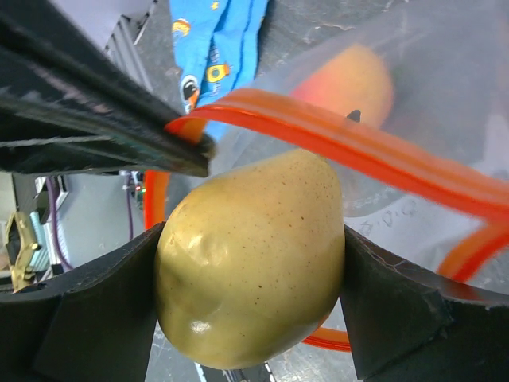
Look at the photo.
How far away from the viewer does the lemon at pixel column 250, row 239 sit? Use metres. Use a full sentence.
The distance between the lens and the lemon at pixel column 250, row 239 is 0.093 metres.

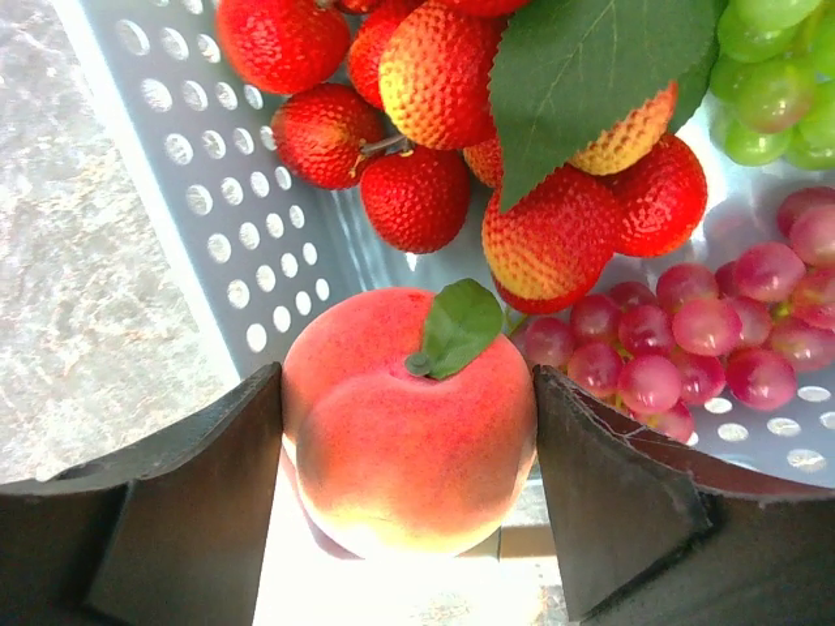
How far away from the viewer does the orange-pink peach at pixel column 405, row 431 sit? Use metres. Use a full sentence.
The distance between the lens and the orange-pink peach at pixel column 405, row 431 is 0.117 metres.

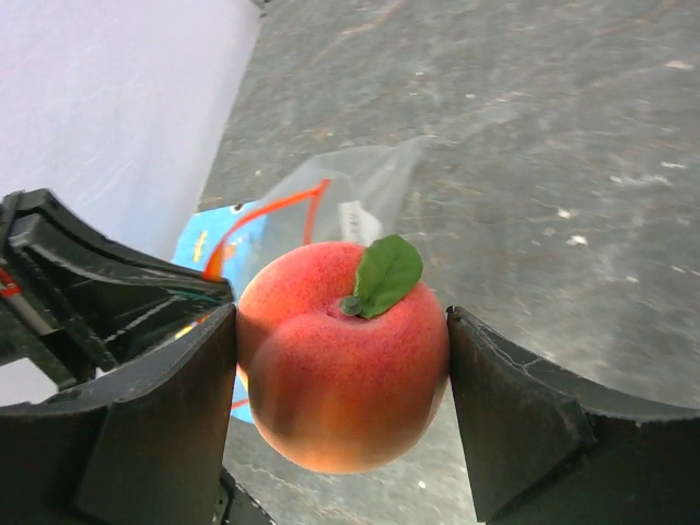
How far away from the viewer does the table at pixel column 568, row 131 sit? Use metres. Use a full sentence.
The distance between the lens and the table at pixel column 568, row 131 is 0.344 metres.

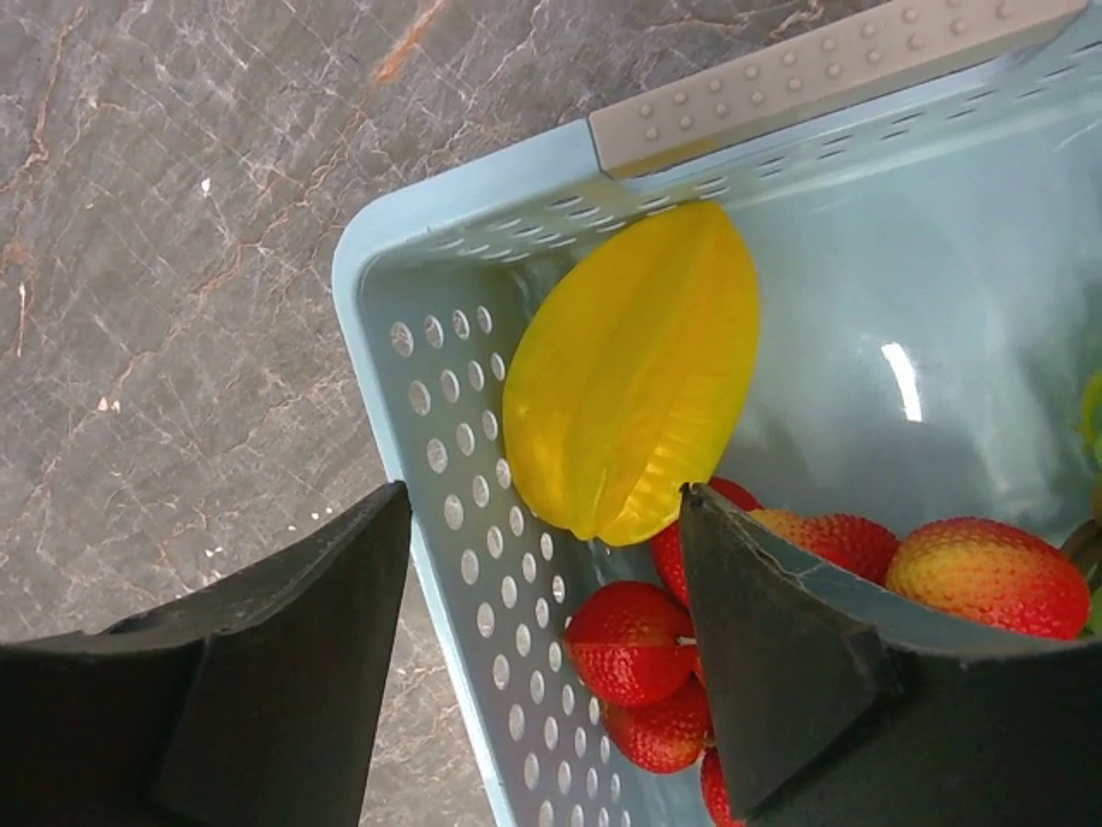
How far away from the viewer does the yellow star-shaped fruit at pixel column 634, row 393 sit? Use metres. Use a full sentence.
The distance between the lens and the yellow star-shaped fruit at pixel column 634, row 393 is 0.166 metres.

